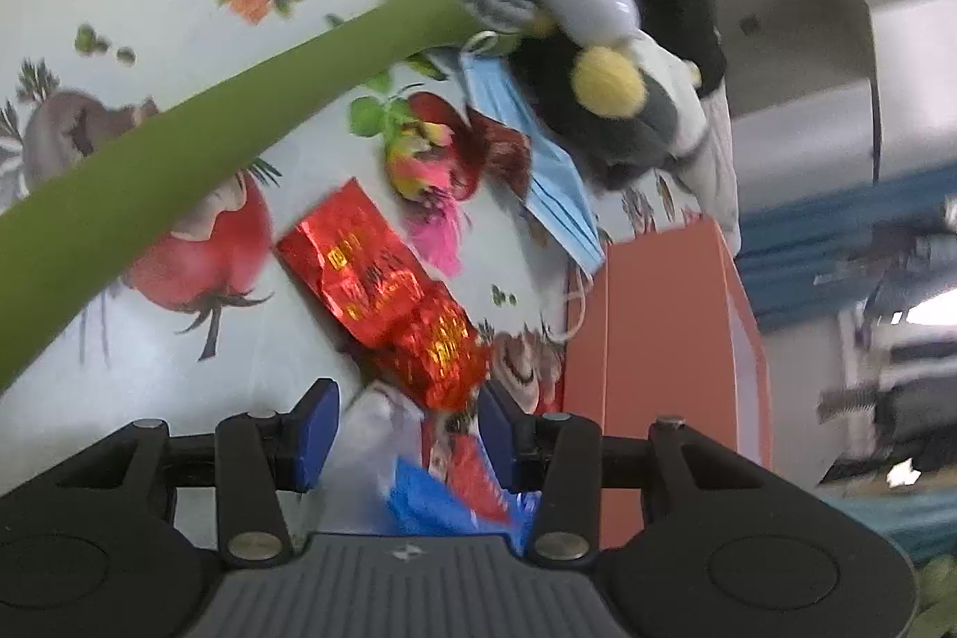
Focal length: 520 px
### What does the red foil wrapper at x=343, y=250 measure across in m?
0.058

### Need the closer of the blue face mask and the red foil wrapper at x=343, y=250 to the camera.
red foil wrapper

